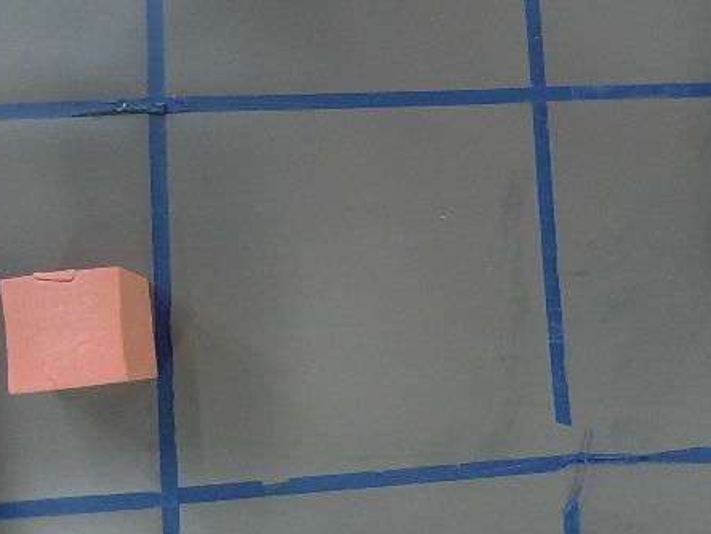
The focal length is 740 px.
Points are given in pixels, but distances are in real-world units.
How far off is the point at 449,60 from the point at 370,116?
0.208 ft

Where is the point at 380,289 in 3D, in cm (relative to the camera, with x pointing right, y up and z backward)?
(1.6, -1.4, -46.5)

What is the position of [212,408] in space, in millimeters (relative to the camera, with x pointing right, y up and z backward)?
(-86, -86, -455)

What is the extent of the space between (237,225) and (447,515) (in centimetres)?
22.1

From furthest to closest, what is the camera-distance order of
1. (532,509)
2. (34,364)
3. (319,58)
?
(319,58) > (532,509) > (34,364)

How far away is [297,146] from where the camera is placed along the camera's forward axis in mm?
475

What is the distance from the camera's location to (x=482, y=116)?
18.91 inches

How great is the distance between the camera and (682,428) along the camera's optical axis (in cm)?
45.8

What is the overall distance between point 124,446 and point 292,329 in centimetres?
12.1

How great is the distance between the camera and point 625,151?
47.9 cm

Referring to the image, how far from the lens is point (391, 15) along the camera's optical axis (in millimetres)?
487

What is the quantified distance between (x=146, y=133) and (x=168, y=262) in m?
0.080

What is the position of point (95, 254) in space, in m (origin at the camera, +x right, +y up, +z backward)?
(-0.156, 0.007, -0.465)

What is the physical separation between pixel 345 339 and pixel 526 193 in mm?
149

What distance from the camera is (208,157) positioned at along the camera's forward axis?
47.3 cm

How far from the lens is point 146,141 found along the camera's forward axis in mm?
474

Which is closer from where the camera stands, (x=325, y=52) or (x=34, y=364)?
(x=34, y=364)

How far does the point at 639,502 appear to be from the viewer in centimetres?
45.2

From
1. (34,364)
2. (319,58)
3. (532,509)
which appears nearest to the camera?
(34,364)

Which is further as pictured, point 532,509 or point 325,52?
point 325,52

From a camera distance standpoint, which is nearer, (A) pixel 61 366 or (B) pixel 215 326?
(A) pixel 61 366

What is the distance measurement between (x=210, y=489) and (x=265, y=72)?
0.849 feet

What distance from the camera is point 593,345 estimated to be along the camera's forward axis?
0.464 metres
